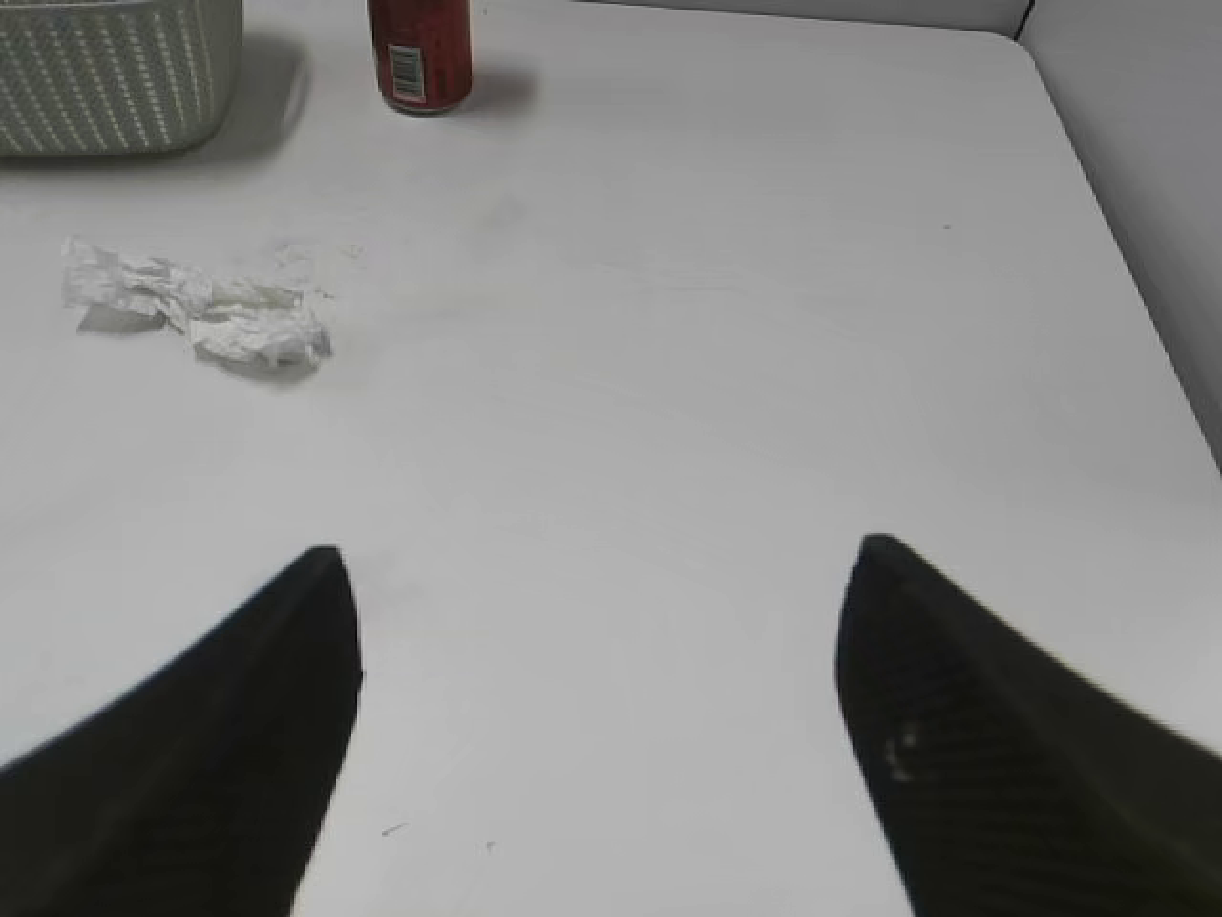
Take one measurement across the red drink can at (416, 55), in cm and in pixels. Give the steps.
Real span: about 5.2 cm
Edge pixels: (375, 58), (471, 53)
Apparent span = sqrt((471 - 375)^2 + (58 - 53)^2) = 96 px
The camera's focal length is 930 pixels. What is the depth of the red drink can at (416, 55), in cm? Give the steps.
Depth = focal length * real span / apparent span = 930 * 5.2 / 96 = 50.4 cm
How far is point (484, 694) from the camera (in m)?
0.33
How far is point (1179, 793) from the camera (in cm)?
6.8
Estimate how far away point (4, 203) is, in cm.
47.2
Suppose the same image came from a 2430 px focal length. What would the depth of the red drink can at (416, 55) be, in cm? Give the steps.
Depth = focal length * real span / apparent span = 2430 * 5.2 / 96 = 131.6 cm
